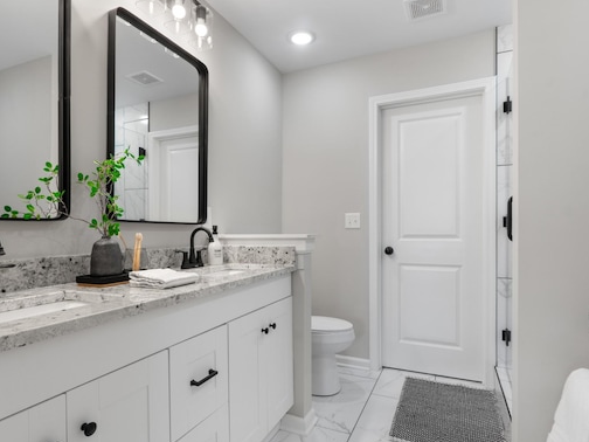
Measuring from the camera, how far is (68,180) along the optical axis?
4.33 feet

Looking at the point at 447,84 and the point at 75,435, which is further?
the point at 447,84

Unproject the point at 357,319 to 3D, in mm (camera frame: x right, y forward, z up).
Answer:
(470, 2765, -753)

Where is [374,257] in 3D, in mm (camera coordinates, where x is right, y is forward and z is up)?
(587, 2708, -275)

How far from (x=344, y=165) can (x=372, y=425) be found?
1766 millimetres

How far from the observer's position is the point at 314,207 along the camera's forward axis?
2.93 meters

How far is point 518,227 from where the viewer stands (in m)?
1.45

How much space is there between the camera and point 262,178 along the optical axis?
2741mm

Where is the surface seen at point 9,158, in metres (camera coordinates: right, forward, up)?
(-0.94, 1.16, 0.21)

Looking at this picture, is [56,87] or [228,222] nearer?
[56,87]

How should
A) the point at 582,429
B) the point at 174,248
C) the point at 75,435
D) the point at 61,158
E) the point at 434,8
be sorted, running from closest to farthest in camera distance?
the point at 75,435 < the point at 582,429 < the point at 61,158 < the point at 174,248 < the point at 434,8

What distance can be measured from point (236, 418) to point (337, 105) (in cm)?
232

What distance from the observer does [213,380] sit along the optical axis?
124cm

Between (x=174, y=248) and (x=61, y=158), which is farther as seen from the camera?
(x=174, y=248)

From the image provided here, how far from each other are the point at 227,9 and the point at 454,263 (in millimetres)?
2246

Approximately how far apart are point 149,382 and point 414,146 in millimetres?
2418

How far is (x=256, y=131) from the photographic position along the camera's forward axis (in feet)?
8.78

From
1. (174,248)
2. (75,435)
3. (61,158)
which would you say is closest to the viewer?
(75,435)

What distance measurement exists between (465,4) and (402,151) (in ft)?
3.17

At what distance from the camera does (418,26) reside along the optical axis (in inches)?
96.7

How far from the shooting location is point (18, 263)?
1.12 meters

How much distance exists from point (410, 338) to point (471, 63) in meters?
1.99

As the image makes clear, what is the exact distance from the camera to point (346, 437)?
1.84m
